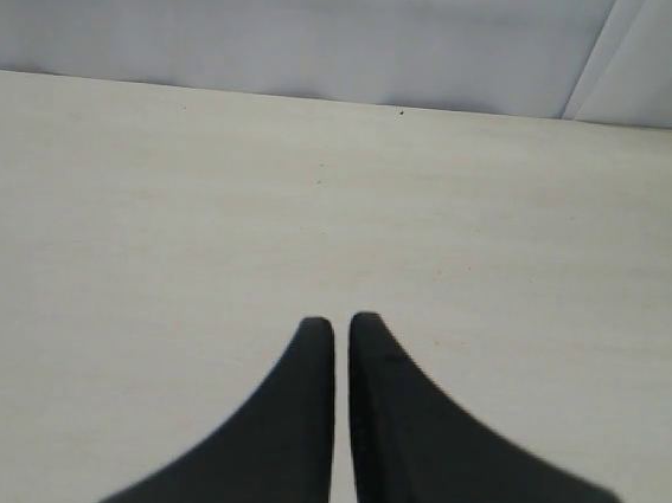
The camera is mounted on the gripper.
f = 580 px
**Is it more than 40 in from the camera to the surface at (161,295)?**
no

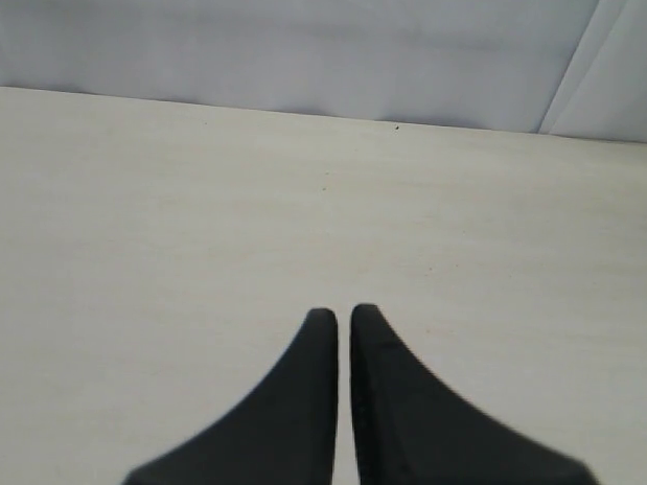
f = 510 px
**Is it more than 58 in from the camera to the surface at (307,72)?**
no

